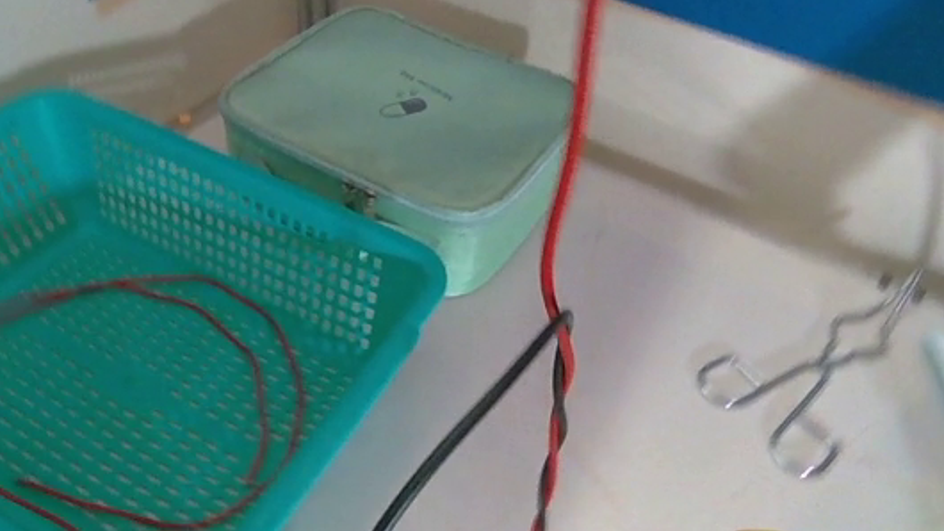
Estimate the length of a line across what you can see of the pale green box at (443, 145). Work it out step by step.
Real size ≈ 26.2 cm
Edges: (289, 45), (546, 212)
Apparent size = √((546 − 289)² + (212 − 45)²) = 306 px
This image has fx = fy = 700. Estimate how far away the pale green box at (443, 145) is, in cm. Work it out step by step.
Distance from the camera = focal length × real size / apparent size = 700 × 26.2 / 306 = 59.9 cm
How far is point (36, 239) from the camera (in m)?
0.53
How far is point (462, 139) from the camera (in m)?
0.54
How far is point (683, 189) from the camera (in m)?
0.73
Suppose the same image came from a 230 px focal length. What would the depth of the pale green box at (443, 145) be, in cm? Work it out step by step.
Distance from the camera = focal length × real size / apparent size = 230 × 26.2 / 306 = 19.7 cm
